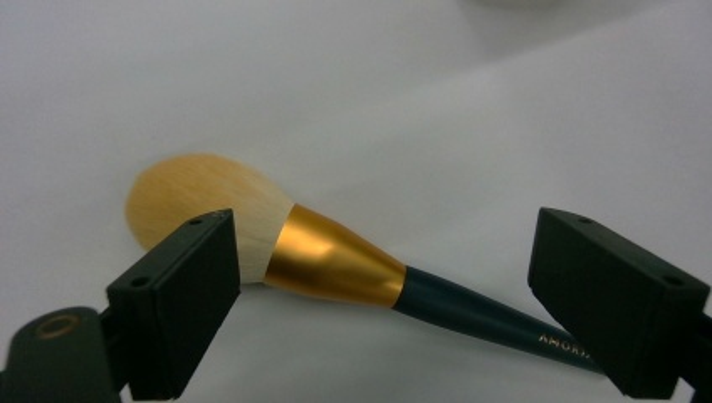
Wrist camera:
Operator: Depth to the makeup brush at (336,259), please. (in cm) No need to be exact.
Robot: 13
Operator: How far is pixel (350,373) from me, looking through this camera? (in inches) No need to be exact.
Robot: 5
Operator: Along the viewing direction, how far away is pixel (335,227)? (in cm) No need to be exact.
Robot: 13
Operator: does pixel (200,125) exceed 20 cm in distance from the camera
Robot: nope
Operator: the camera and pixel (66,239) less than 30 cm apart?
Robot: yep
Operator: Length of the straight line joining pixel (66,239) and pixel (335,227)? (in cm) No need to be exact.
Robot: 10
